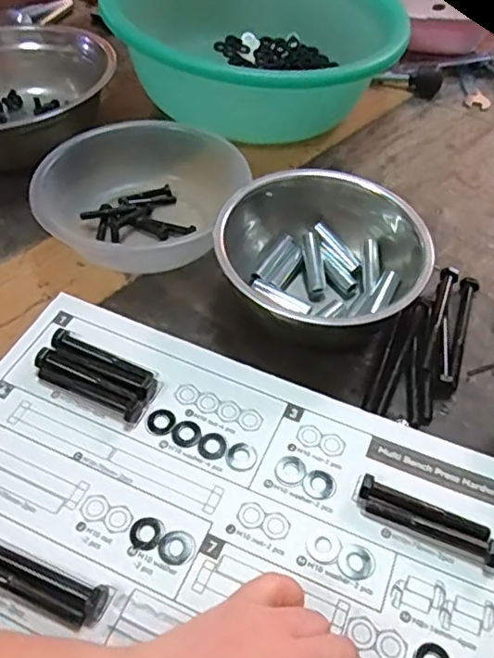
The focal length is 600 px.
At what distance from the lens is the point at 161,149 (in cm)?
59.3

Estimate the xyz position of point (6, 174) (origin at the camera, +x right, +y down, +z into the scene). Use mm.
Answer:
(-253, -162, 629)

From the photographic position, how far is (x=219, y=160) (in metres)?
0.602

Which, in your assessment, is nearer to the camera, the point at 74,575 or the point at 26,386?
the point at 74,575

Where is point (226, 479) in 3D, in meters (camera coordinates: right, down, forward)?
(-0.013, 0.098, 0.394)

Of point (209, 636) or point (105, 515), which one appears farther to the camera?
point (105, 515)

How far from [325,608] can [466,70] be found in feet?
2.477

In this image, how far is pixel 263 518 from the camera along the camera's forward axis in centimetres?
37.8

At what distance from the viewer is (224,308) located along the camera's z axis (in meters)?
0.515

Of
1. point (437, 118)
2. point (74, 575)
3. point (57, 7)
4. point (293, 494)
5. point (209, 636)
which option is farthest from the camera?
point (57, 7)

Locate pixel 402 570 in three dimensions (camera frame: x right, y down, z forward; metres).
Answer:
(0.092, 0.143, 0.358)

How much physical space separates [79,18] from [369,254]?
75.5 cm

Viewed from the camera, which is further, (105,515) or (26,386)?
(26,386)

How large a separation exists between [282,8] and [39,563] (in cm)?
75.4

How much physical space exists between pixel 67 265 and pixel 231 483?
0.903 ft

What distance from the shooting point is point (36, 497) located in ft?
1.252

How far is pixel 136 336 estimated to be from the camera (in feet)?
1.523

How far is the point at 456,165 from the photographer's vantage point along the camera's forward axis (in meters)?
0.678

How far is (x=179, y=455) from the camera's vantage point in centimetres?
40.6

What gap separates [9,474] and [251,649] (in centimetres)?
20.3

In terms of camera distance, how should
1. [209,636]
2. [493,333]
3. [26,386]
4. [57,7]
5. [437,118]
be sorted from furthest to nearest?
[57,7] > [437,118] > [493,333] > [26,386] > [209,636]

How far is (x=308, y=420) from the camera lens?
42.5 cm
